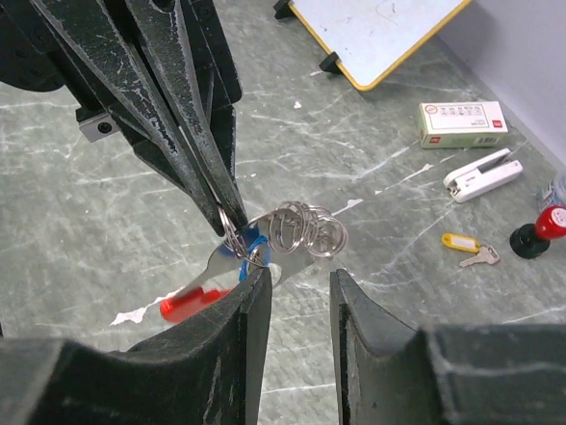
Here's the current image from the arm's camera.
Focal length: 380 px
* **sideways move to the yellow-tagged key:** 18 centimeters to the right
